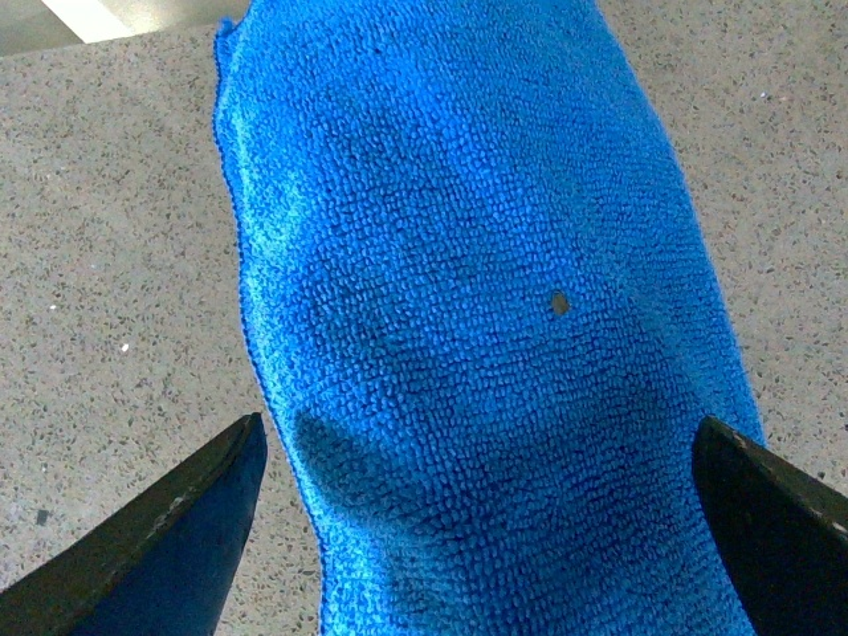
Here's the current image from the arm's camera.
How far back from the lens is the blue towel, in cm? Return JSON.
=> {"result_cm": 10.1}
